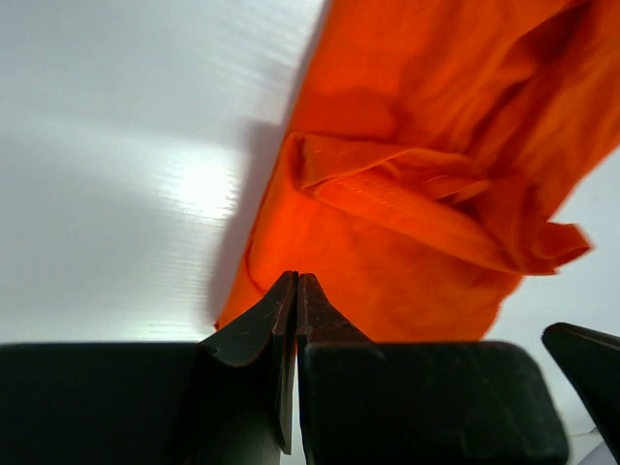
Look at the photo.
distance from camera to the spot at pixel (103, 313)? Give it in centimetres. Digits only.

20.6

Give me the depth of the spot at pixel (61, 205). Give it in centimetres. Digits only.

16.8

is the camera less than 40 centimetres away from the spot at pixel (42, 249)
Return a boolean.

true

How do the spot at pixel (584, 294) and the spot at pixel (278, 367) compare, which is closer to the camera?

spot at pixel (278, 367)

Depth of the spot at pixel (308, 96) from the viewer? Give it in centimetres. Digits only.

17.1

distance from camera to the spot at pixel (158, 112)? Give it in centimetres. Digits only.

16.0

